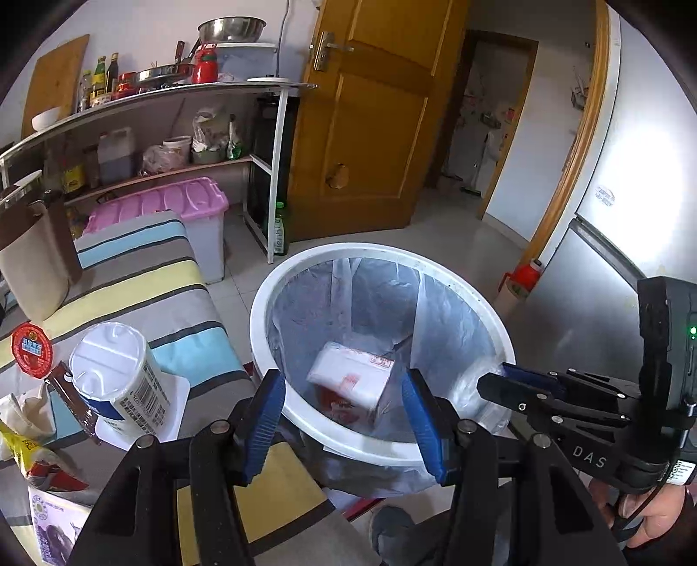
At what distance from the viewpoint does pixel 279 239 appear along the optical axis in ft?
3.50

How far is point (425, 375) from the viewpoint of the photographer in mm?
322

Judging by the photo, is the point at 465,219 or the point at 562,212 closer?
the point at 562,212

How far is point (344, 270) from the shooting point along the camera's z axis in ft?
1.02

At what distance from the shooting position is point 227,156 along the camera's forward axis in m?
0.92

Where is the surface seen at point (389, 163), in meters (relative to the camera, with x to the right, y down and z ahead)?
(0.222, -0.712, 1.213)

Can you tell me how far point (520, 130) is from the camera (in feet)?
5.05

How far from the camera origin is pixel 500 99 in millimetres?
2209

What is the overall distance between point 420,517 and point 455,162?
3317mm

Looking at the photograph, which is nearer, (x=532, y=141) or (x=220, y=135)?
(x=220, y=135)

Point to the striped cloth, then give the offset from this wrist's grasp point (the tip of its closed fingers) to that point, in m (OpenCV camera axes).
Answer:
(144, 283), offset (-0.195, -0.055, 0.076)

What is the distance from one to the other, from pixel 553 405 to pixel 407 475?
0.370ft

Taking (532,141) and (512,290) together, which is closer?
(512,290)

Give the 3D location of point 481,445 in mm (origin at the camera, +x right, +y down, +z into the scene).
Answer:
(41, 43, 65)

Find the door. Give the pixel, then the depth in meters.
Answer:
(366, 113), 0.952 meters

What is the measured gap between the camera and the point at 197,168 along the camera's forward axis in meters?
0.85

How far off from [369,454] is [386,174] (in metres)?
1.36

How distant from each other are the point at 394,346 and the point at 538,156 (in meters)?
2.31

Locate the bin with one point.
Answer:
[261, 314]

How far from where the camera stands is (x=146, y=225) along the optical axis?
276 millimetres
